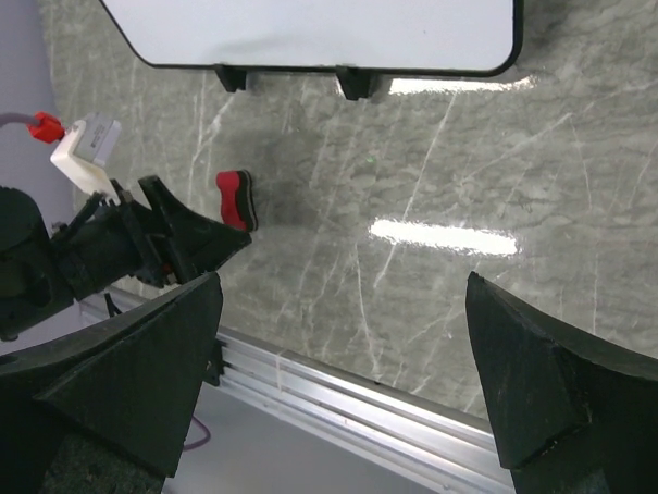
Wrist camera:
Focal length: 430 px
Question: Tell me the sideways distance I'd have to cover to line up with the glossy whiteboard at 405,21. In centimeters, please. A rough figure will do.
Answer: Taken left-right from the claw, the glossy whiteboard at 405,21 is located 4 centimeters to the right.

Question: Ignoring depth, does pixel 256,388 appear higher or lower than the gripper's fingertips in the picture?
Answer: In the picture, pixel 256,388 appears lower than the gripper's fingertips.

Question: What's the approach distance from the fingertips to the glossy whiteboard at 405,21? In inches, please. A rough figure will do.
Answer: For the fingertips to be even with the glossy whiteboard at 405,21, the arm must advance 8 inches.

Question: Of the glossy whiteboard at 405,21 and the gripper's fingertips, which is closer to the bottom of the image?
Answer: The gripper's fingertips are closer to the bottom edge than the glossy whiteboard at 405,21.

